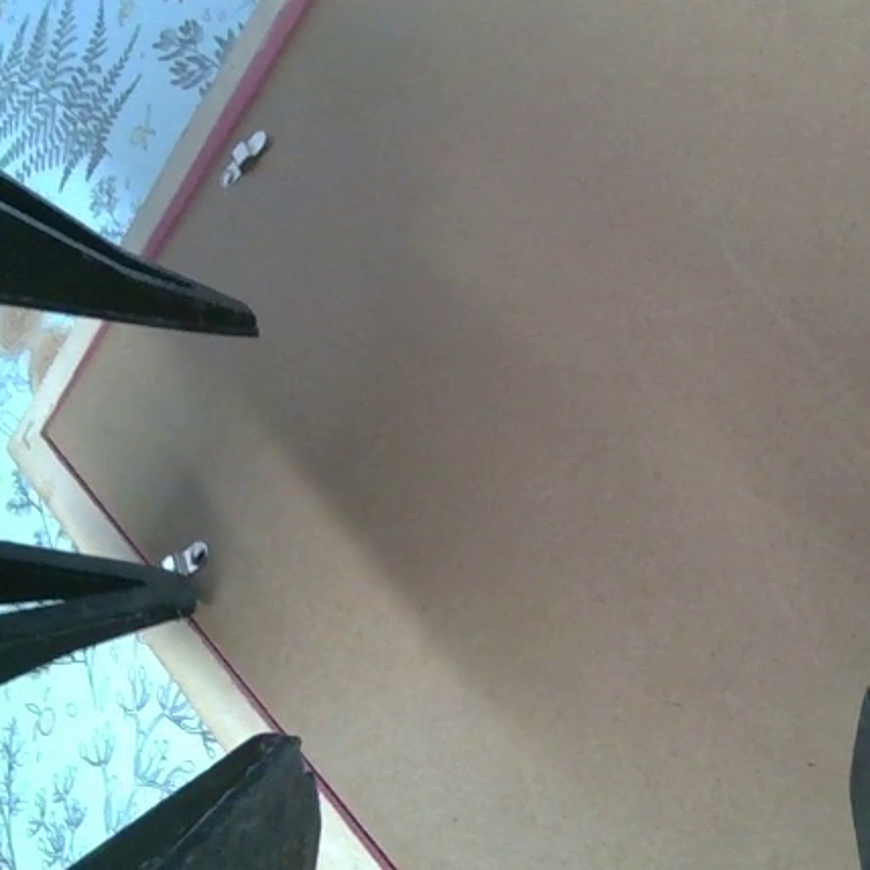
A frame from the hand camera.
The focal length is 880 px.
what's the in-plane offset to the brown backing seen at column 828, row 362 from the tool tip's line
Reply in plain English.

5.2 cm right and 1.3 cm up in the gripper's own frame.

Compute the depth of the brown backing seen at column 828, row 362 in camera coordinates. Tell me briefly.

18.5 cm or so.

